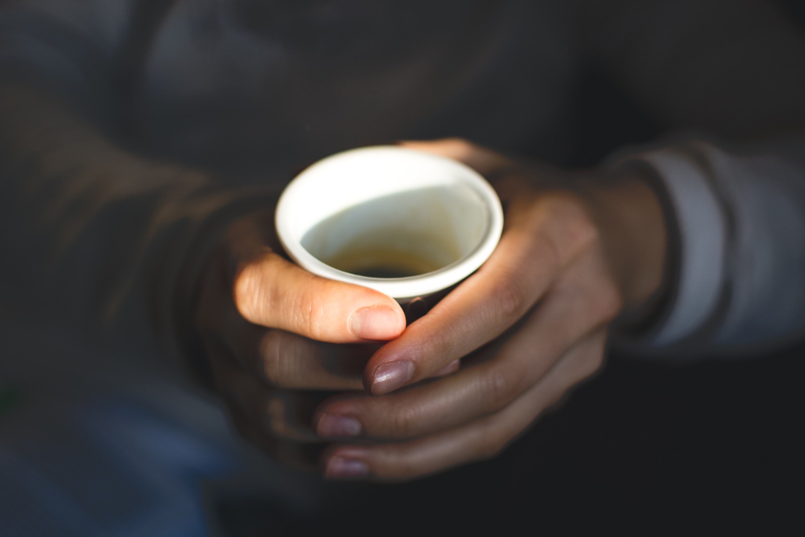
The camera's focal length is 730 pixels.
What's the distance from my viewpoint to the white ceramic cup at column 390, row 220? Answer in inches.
11.0 inches.
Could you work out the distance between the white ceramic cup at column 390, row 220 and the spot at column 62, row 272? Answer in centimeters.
15.7 centimeters.
